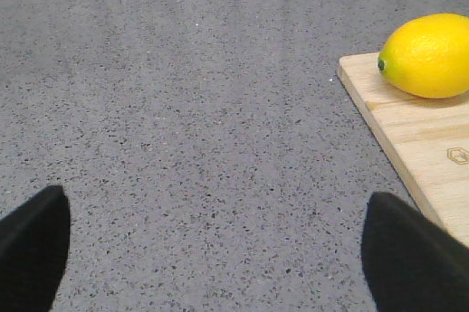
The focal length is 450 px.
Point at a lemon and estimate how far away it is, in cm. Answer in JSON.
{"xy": [437, 54], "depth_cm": 32.3}
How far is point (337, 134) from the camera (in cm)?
35.8
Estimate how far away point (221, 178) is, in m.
0.327
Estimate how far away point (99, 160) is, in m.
0.348
